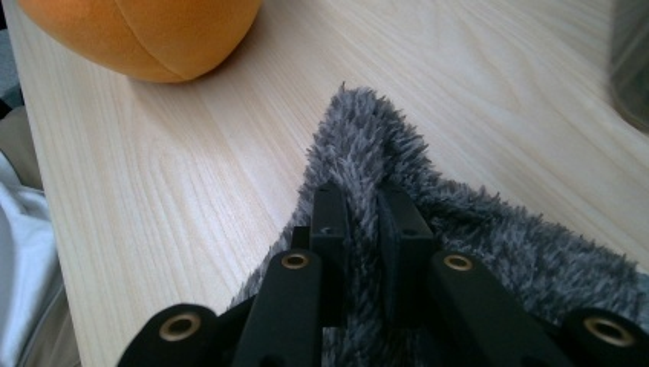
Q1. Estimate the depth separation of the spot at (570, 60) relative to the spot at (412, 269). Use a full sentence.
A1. The extra depth of the spot at (570, 60) over the spot at (412, 269) is 9.8 centimeters.

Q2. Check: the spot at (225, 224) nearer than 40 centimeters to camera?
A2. Yes.

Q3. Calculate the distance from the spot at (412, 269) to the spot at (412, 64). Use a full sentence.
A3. Measured in 3D, the distance from the spot at (412, 269) to the spot at (412, 64) is 14.5 centimeters.

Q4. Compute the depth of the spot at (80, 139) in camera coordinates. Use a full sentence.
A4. Along the camera's viewing axis, the spot at (80, 139) is 20.3 centimeters out.

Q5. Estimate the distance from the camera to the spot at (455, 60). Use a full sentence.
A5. The camera's distance to the spot at (455, 60) comes out to 18.2 centimeters.

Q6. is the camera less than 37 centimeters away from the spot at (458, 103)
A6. Yes.

